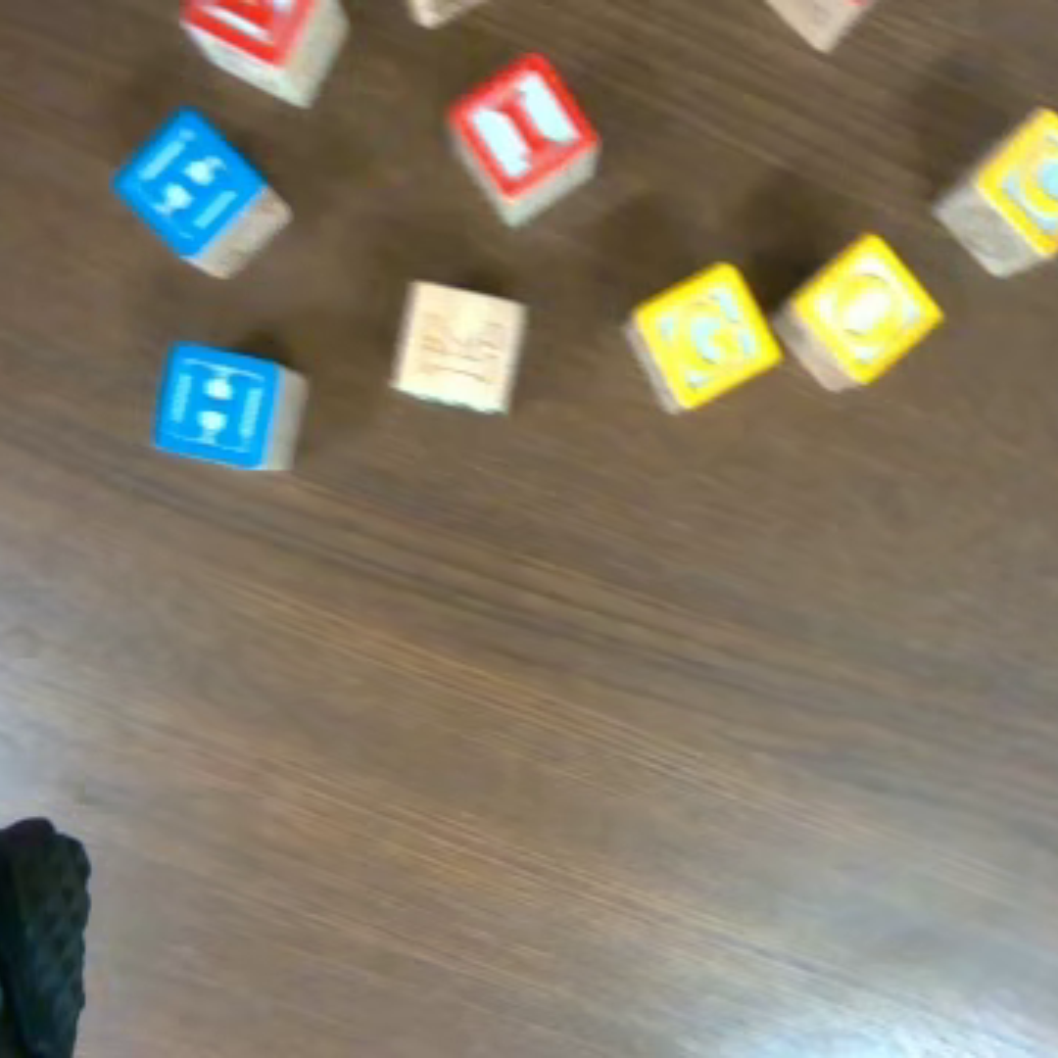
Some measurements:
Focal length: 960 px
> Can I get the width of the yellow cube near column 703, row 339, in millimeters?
35 mm
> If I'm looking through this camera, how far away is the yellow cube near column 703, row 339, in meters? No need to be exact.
0.26 m
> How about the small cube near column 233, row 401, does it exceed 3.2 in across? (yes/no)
No
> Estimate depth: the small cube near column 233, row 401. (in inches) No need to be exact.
10 in
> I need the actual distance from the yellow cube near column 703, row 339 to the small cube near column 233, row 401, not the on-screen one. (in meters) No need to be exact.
0.13 m
